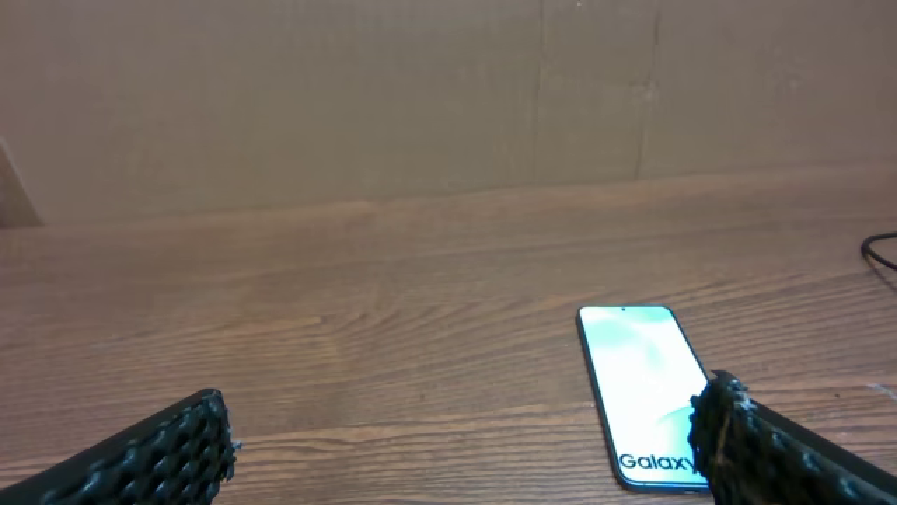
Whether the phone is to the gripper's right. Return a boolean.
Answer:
True
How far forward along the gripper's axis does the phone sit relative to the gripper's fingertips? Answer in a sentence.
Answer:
In the gripper's forward direction, the gap from the tips to the phone measures 17.5 cm.
